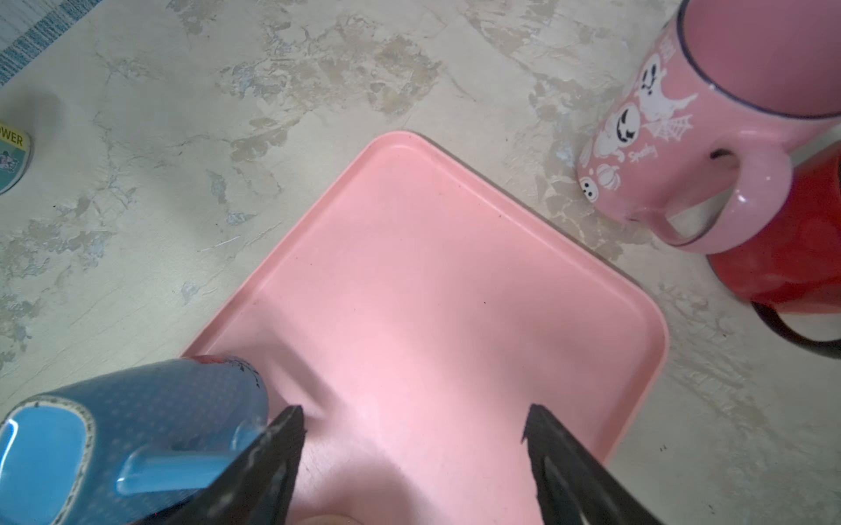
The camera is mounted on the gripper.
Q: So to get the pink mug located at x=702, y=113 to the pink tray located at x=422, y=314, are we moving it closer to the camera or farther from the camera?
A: farther
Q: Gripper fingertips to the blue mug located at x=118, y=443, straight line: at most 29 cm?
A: yep
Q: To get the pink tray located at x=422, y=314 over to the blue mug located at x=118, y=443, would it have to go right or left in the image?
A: left
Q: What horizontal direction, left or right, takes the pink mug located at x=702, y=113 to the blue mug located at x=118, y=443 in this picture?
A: left
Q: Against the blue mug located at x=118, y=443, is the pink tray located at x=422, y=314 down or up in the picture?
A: up
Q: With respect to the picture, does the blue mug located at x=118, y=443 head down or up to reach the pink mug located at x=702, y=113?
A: up
